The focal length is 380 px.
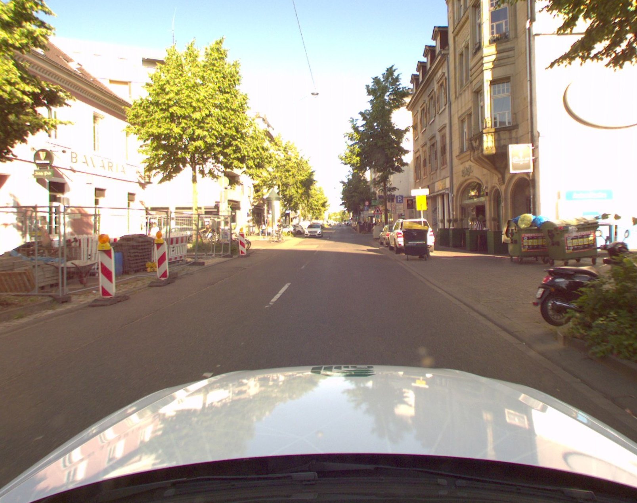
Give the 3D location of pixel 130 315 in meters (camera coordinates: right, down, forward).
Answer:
(-3.36, 1.11, 7.22)

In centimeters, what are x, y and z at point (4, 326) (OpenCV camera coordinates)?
(-503, 117, 659)

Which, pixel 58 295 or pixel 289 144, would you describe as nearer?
pixel 58 295

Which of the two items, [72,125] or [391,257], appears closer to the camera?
[72,125]

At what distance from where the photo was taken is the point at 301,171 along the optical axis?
45264mm

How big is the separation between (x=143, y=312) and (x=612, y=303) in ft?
23.7

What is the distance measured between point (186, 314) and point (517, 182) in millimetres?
14221

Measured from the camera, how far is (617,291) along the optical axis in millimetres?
4321

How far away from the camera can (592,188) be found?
42.3 ft

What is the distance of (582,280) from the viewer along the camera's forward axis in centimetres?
462

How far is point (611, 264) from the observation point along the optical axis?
4.61 meters

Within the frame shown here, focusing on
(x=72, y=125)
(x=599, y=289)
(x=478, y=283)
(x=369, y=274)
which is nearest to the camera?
(x=599, y=289)

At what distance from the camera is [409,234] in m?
15.2

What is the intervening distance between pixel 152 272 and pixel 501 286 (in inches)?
413

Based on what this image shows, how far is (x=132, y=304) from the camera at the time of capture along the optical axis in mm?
8058

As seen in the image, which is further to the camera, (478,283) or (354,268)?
(354,268)

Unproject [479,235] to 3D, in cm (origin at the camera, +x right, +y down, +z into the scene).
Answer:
(755, -76, 1759)

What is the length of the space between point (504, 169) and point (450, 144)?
25.4 ft

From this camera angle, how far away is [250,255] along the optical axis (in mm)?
19793

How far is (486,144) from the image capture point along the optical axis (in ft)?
49.4

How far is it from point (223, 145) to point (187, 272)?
9.72m

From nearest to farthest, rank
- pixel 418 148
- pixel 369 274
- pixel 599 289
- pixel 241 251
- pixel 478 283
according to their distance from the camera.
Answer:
pixel 599 289, pixel 478 283, pixel 369 274, pixel 241 251, pixel 418 148

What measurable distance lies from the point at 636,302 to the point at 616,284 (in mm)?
370
